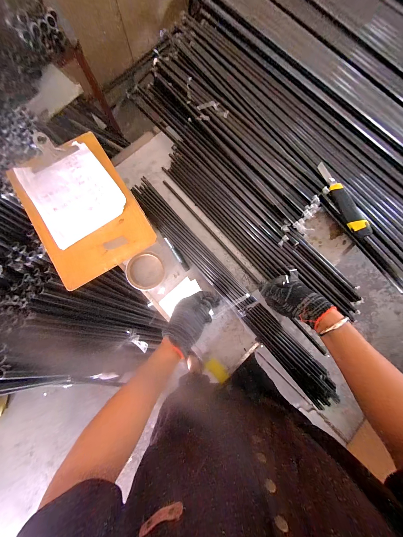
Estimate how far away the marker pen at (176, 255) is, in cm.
49.6
